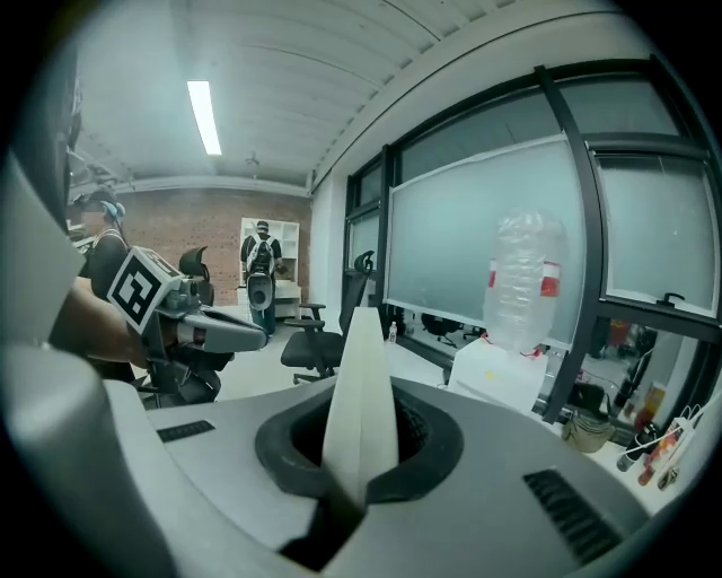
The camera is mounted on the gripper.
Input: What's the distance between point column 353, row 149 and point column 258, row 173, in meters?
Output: 2.018
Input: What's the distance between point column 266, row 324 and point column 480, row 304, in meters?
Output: 2.567
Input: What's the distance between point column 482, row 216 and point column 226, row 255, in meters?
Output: 3.725
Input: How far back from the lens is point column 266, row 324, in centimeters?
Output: 226.4
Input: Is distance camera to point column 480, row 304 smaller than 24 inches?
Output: no
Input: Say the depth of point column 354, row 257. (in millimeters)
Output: 2509
